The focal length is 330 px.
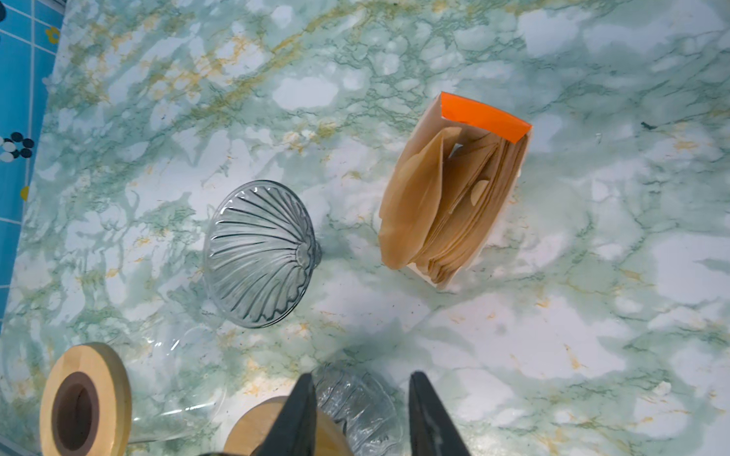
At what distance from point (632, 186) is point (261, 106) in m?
0.366

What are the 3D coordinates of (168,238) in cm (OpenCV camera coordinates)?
(-25.2, 1.2, 42.2)

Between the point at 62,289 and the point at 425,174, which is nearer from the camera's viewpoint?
the point at 425,174

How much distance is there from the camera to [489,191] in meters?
0.199

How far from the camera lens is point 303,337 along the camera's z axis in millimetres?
336

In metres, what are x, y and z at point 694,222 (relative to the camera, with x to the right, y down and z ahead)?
(0.228, -0.004, 0.228)

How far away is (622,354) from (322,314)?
9.40 inches

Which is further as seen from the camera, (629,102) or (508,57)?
(508,57)

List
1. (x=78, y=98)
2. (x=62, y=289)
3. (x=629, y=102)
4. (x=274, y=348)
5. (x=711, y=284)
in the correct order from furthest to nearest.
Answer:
(x=78, y=98) → (x=62, y=289) → (x=274, y=348) → (x=629, y=102) → (x=711, y=284)

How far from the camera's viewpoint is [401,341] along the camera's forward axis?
0.978 ft

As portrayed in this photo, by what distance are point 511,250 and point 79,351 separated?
0.364 meters

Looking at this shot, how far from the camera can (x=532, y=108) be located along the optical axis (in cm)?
27.2

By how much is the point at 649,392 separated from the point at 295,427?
0.266 m

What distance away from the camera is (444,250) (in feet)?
0.787

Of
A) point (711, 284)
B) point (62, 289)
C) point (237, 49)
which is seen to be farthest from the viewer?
point (62, 289)

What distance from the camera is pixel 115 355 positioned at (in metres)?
0.271

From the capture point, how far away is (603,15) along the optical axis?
256 millimetres

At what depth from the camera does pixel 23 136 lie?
61.2cm

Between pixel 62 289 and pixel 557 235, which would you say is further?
pixel 62 289

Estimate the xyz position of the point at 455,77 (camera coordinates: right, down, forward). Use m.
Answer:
(0.085, -0.132, 0.298)

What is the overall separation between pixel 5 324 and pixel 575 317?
2.641 feet

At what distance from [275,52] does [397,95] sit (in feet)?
0.563

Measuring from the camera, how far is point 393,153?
314 millimetres
